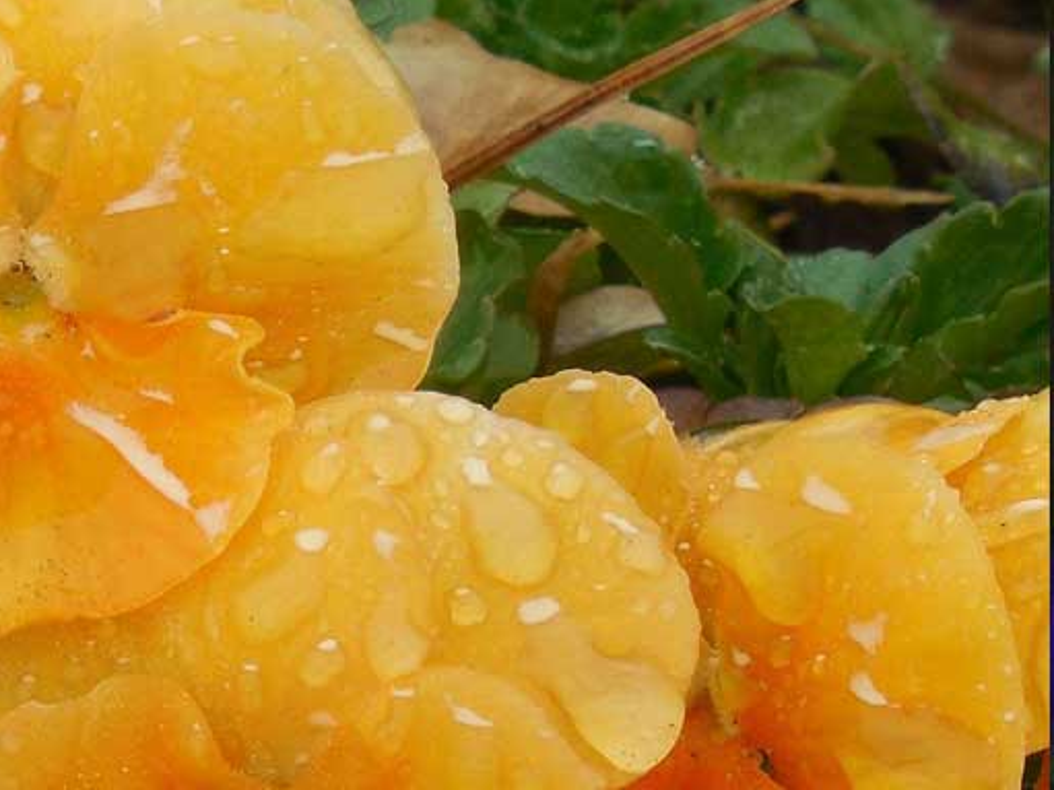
(1) How far from the camera would you say the brown stick at <623, 81> is? Roughly is fine.
Solution: 269 mm
